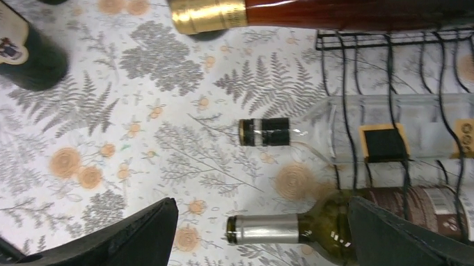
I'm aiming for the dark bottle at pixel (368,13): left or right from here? right
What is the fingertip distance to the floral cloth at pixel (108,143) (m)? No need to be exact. ~0.31 metres
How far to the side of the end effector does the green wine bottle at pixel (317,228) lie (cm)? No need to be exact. 5 centimetres right
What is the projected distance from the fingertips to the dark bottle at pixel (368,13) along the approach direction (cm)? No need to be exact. ~16 centimetres
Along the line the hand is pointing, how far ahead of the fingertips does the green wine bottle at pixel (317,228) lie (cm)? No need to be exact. ~5 centimetres
